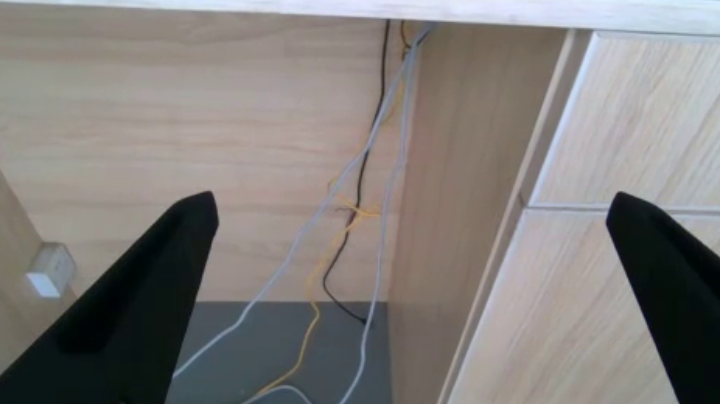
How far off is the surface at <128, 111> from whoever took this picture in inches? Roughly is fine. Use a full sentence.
The surface at <128, 111> has a depth from the camera of 32 inches.
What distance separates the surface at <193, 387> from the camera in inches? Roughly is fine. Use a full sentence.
The surface at <193, 387> has a depth from the camera of 40 inches.
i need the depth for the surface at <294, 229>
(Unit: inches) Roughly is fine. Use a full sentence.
Seen from the camera, the surface at <294, 229> lies at a depth of 40 inches.
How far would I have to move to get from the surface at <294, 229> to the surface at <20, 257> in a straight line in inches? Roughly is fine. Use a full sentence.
The estimated distance from the surface at <20, 257> to the surface at <294, 229> is 19 inches.
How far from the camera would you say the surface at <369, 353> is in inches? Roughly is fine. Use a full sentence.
The distance from the camera to the surface at <369, 353> is 42 inches.
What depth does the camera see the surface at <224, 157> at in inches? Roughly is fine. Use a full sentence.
The distance between the lens and the surface at <224, 157> is 35 inches.
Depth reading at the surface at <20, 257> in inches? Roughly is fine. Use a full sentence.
The surface at <20, 257> appears at a camera distance of 37 inches.
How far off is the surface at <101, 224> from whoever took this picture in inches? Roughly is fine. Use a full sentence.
By my estimate, the surface at <101, 224> is 40 inches from the camera.
